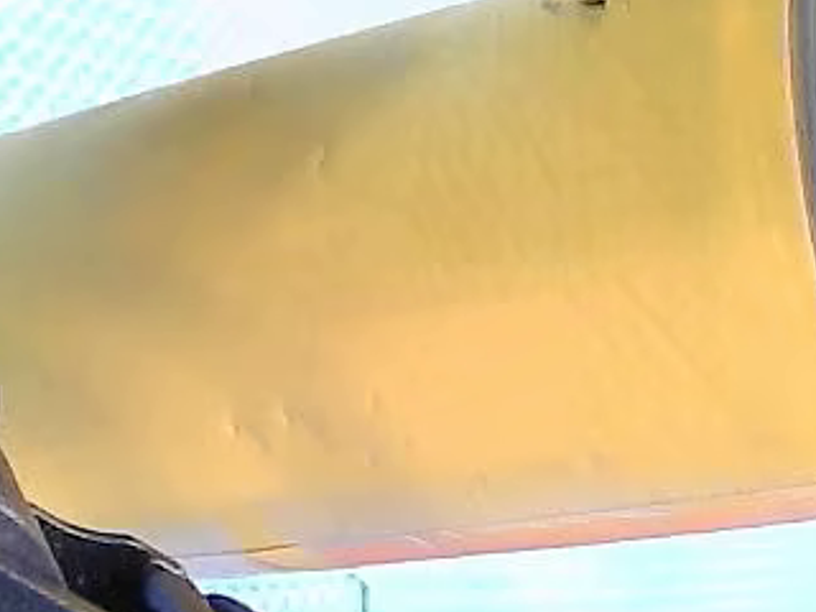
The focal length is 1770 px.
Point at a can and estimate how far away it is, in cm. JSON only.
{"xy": [605, 253], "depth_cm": 14.3}
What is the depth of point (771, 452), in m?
0.14
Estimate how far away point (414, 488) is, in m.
0.16
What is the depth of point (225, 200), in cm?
16.3
